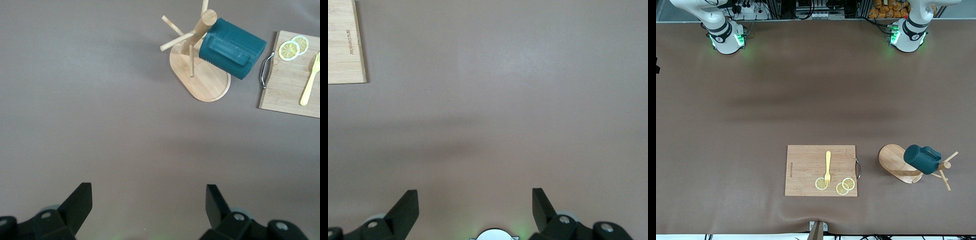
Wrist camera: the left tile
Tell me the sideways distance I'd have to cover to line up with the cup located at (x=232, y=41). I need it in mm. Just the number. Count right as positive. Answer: 130
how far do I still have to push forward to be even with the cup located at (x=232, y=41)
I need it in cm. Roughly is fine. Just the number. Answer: 18
